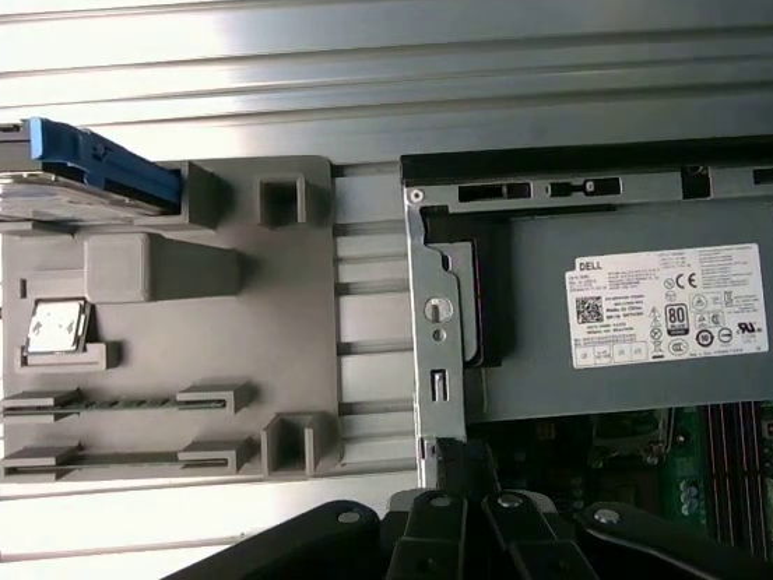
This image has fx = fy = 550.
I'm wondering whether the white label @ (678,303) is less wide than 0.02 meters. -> no
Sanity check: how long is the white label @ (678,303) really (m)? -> The object referred to as the white label @ (678,303) is roughly 0.076 meters long.
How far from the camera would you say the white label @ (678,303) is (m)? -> The white label @ (678,303) sits 0.214 meters from the camera.
